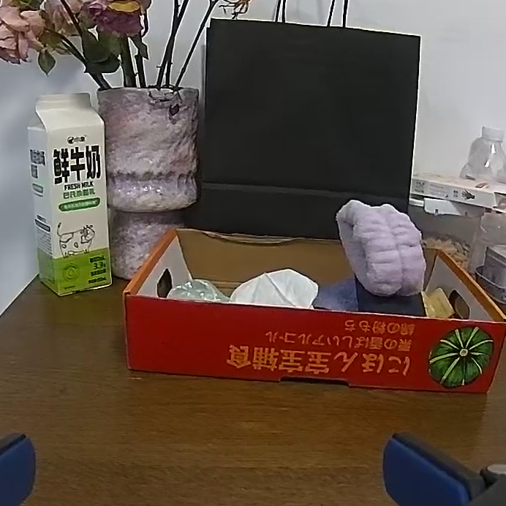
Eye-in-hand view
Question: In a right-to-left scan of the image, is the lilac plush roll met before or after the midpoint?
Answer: before

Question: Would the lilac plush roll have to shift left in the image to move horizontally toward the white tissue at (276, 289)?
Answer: yes

